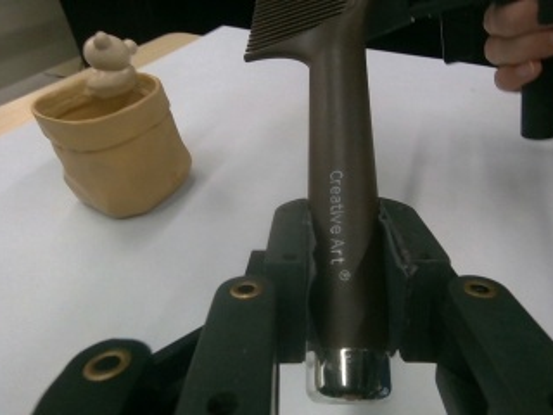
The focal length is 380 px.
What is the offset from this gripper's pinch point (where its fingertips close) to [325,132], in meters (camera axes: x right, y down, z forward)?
(-0.007, -0.025, -0.024)

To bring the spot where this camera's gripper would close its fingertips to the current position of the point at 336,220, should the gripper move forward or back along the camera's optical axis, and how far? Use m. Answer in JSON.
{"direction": "back", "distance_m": 0.033}

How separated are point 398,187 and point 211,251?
5.99 inches

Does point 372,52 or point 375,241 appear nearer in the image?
point 375,241

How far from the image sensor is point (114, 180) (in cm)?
24.8

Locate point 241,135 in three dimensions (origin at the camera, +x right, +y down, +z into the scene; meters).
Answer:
(-0.032, -0.067, 0.353)

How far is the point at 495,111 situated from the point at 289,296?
40.9 cm

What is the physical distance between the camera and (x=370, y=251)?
77mm

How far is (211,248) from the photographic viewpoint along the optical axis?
0.815 feet

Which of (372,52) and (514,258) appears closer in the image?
(514,258)

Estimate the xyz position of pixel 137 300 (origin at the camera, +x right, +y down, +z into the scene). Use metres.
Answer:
(-0.079, 0.053, 0.220)

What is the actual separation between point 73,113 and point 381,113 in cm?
27.5

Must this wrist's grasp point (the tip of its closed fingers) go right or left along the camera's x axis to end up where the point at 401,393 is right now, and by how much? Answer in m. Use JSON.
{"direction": "right", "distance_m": 0.041}

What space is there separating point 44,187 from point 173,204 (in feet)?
0.339

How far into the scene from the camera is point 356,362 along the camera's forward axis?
0.240 feet

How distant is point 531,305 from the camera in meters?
0.207

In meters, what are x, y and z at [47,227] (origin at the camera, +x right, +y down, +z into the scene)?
(-0.155, 0.013, 0.266)

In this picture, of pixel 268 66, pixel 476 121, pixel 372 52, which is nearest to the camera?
pixel 476 121

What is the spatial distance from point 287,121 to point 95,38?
0.583 feet

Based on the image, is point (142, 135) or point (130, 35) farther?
point (130, 35)

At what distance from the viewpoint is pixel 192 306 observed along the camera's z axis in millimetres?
215

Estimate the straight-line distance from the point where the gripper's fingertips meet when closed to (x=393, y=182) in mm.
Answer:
201

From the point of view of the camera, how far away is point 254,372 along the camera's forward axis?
0.052 metres

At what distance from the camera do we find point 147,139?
0.247m

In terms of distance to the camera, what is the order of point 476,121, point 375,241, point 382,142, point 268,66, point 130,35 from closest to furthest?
point 375,241 → point 382,142 → point 476,121 → point 268,66 → point 130,35

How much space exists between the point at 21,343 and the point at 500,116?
43.8 cm

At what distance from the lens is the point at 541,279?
220 millimetres
